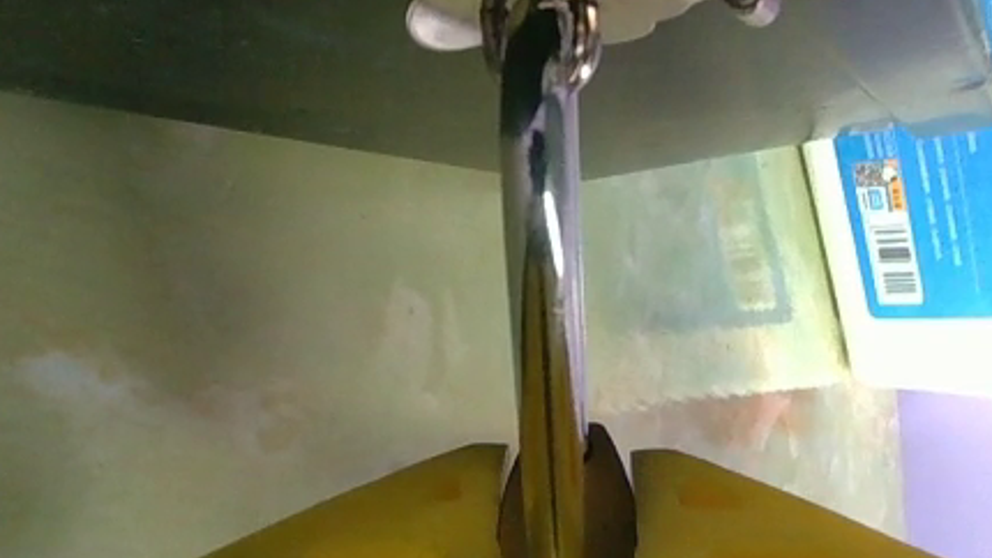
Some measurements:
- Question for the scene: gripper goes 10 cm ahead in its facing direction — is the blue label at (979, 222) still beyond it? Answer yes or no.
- yes
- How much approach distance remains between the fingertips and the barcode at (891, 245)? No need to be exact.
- 27 cm
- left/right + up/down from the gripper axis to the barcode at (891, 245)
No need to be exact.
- 14 cm to the right; 16 cm down
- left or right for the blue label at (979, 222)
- right
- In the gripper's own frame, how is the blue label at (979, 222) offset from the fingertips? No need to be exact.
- 17 cm to the right; 14 cm down; 26 cm forward
